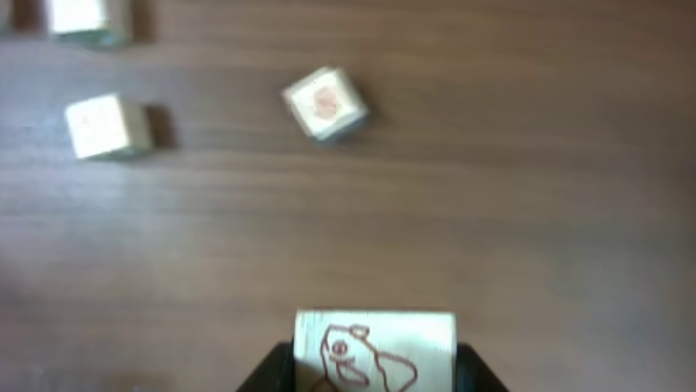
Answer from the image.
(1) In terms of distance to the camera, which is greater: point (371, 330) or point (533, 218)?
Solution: point (533, 218)
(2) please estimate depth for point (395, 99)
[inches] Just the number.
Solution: 10.9
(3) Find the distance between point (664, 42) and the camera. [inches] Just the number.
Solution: 10.7
